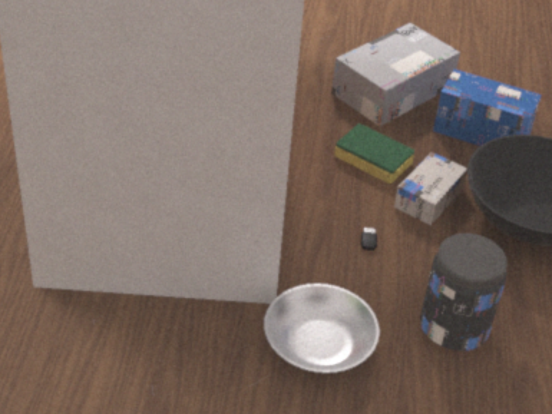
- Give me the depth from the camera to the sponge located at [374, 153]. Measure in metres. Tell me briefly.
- Roughly 1.36m from the viewpoint.
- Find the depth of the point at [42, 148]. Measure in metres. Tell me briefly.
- 1.04m from the camera.
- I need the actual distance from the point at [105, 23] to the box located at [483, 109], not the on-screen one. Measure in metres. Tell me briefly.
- Estimated: 0.64m.
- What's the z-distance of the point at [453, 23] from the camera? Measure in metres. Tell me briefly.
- I'd estimate 1.67m.
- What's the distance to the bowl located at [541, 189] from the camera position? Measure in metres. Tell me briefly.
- It's 1.35m away.
